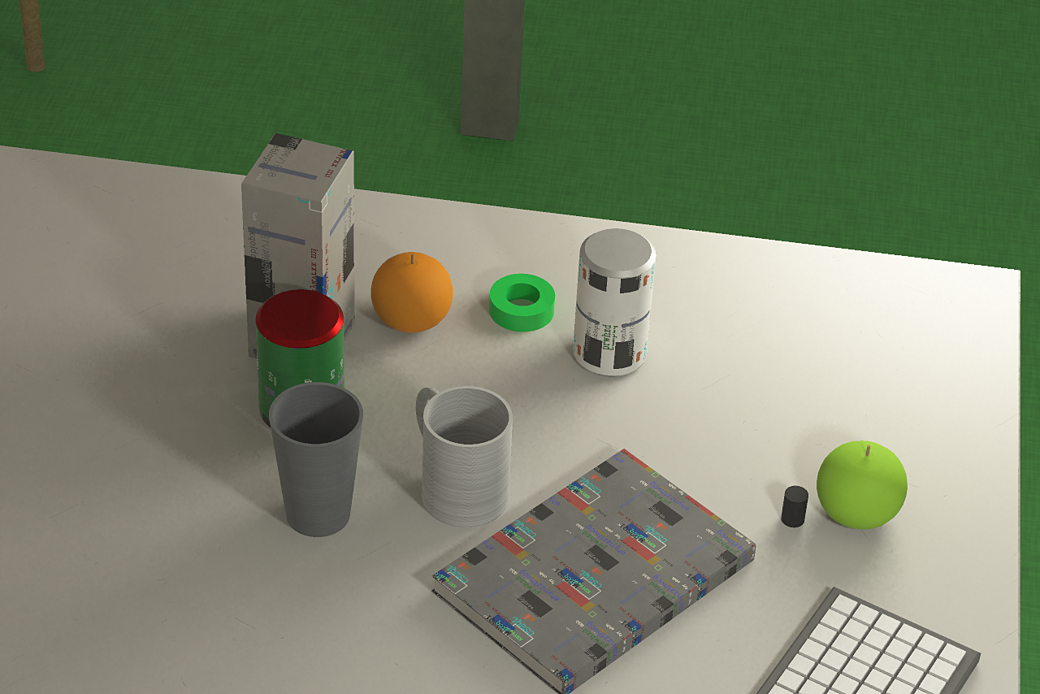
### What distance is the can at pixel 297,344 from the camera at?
2.12 m

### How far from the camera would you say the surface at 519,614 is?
2.02 m

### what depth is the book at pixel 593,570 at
2.06 m

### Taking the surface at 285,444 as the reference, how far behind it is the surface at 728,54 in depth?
2.03 m

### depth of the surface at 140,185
2.44 m

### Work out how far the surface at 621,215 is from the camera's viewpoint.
3.74 m

